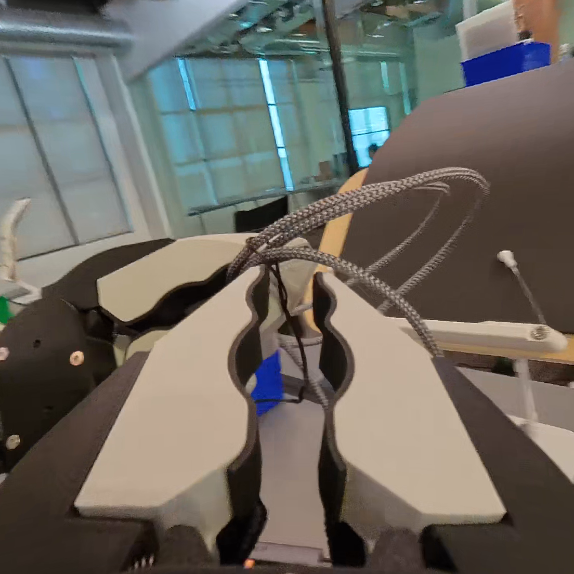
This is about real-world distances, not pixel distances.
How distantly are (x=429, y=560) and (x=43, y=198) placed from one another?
18.501 ft

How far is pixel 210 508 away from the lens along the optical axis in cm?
6.6

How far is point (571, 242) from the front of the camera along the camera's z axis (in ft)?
1.19

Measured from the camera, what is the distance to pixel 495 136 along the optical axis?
1.578 ft

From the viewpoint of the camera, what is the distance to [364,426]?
2.97 inches

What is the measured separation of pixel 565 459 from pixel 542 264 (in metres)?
0.21

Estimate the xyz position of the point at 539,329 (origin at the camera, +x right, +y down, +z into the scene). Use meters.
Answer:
(0.202, 0.036, 0.331)

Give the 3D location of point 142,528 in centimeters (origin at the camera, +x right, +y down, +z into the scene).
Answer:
(-2.1, 3.6, 5.9)

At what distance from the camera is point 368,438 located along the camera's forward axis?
0.07 m

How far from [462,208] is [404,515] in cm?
43.6

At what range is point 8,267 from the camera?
2.18m

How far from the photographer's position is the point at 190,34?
159.88 inches

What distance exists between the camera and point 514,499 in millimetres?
63

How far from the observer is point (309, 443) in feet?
1.78

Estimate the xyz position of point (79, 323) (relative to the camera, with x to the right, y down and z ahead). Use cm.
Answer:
(-8.8, 1.6, 17.8)
